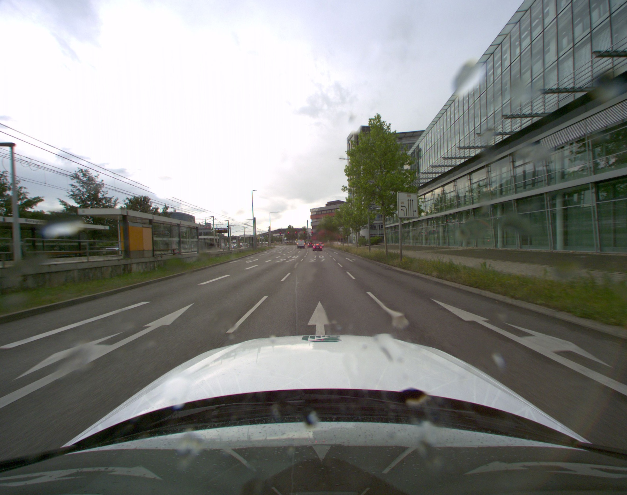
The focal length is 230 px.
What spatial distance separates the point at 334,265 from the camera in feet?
58.6

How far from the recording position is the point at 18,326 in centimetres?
472

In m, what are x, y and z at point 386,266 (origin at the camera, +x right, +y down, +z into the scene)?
(4.76, 1.40, 16.21)

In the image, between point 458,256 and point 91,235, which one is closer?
point 458,256

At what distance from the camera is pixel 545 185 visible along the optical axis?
1574 cm

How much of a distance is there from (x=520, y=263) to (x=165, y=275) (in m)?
17.5

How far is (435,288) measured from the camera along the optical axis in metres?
7.97

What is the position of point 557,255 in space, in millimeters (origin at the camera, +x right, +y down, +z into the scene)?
(13543, 500, 13259)

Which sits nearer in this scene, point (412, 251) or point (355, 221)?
point (412, 251)

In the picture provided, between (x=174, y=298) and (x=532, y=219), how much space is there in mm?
24312

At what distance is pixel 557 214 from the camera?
1582cm

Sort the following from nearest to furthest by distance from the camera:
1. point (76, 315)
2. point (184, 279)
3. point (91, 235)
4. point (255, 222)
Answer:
point (76, 315)
point (184, 279)
point (91, 235)
point (255, 222)

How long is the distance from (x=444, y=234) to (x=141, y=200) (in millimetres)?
58494

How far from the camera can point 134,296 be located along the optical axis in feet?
24.8

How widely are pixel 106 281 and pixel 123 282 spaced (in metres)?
0.76

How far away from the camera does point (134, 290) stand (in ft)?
28.3

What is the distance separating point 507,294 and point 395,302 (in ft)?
9.63

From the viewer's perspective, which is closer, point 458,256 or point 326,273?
point 326,273

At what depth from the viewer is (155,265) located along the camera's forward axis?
14.8m

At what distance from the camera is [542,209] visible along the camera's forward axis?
16.4 metres

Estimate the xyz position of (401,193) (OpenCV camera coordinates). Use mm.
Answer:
(5718, -3551, 15984)

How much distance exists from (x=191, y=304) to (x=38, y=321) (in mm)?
2885

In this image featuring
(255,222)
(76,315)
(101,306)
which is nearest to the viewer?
(76,315)
